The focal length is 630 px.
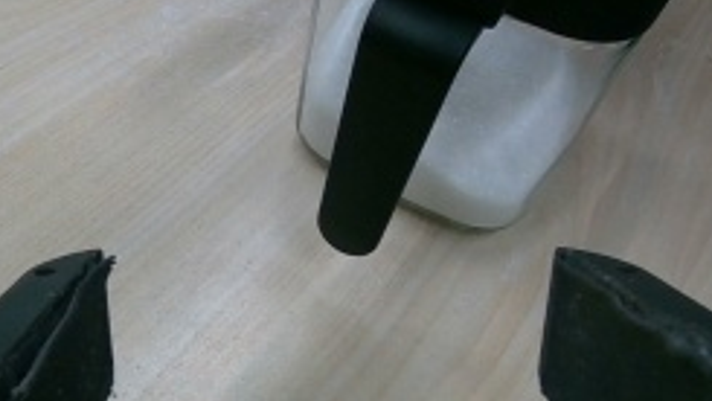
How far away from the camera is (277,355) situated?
0.148 metres

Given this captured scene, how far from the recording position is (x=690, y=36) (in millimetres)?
270

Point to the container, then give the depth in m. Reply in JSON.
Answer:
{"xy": [478, 129], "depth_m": 0.159}

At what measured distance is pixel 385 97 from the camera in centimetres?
12.2

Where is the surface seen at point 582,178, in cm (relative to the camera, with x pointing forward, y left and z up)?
(20.7, -7.0, 0.6)

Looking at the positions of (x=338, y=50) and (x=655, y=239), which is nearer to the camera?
(x=338, y=50)

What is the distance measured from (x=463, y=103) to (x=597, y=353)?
7.9 centimetres

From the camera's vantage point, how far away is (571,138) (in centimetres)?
16.7

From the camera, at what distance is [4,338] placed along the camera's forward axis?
6.6cm

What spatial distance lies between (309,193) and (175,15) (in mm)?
90

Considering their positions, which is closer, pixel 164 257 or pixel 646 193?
pixel 164 257

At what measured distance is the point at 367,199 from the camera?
0.137 meters

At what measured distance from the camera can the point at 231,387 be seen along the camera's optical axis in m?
0.141

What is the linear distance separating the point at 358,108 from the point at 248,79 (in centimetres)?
9.3

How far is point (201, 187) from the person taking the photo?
0.176 metres

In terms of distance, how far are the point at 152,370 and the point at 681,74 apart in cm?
21.9

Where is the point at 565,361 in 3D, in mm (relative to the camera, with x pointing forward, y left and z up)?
(96, -31, -24)

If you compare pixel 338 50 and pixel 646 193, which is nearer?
pixel 338 50
